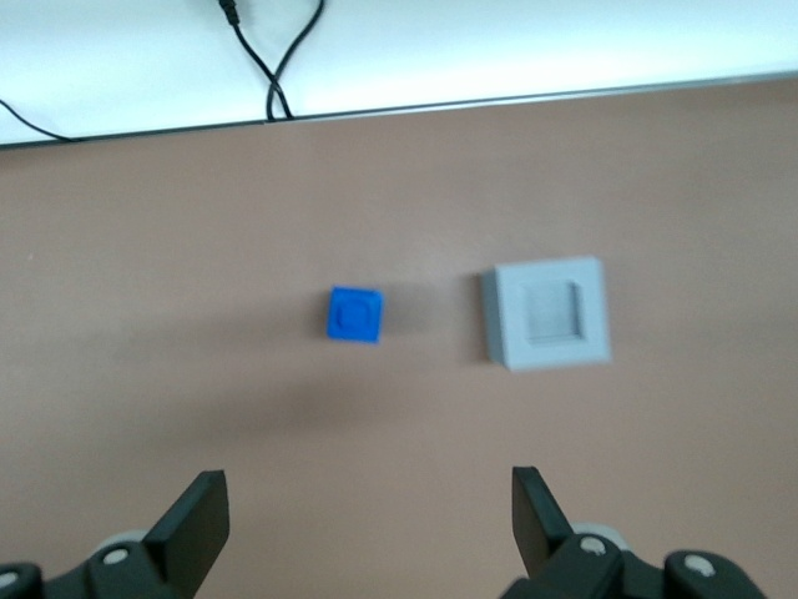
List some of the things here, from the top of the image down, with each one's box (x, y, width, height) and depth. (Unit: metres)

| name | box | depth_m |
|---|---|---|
| light blue square box | [481, 257, 131, 114] | 0.438 |
| small blue cube | [327, 287, 56, 56] | 0.441 |

